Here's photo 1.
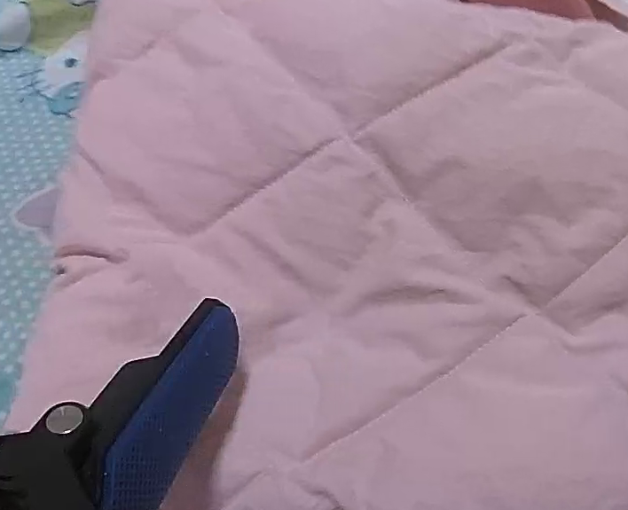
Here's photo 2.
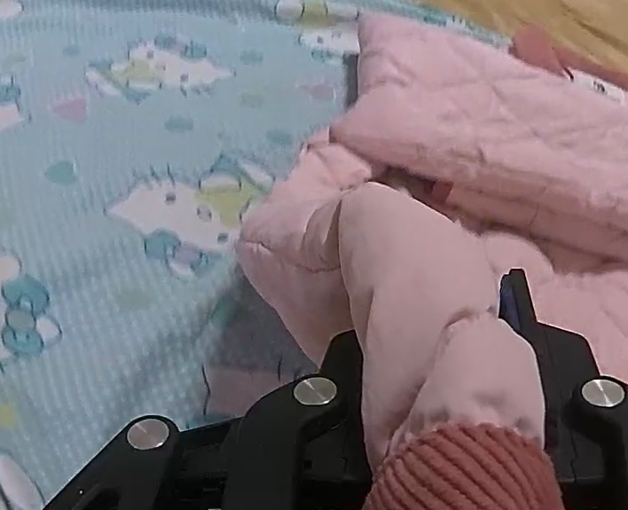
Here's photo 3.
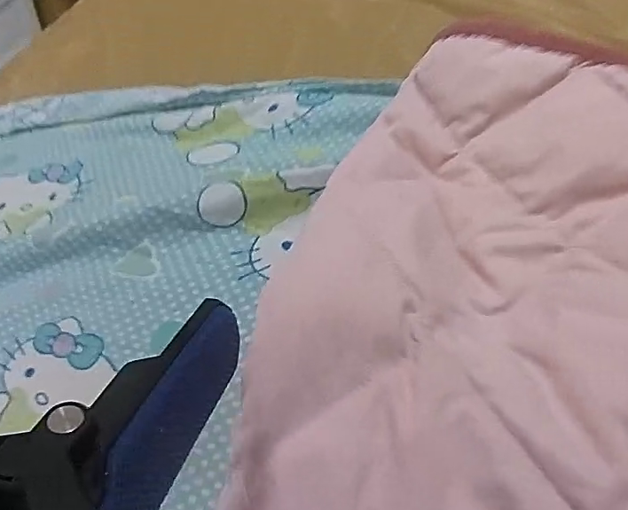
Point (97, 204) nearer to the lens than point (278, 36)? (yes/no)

Yes.

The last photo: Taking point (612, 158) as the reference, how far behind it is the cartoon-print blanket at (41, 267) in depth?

Roughly 14.1 cm.

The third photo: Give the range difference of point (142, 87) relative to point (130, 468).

Roughly 37.6 cm.

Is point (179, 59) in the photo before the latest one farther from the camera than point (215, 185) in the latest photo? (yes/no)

Yes.

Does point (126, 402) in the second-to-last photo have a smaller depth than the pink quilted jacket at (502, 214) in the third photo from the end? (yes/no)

No.

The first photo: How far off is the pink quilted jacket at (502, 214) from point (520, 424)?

Roughly 5.5 cm.

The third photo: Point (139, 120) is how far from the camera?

Roughly 41.1 cm.

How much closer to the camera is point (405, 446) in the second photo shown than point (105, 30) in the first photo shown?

11.5 cm.

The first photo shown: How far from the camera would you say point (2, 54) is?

Roughly 25.7 cm.

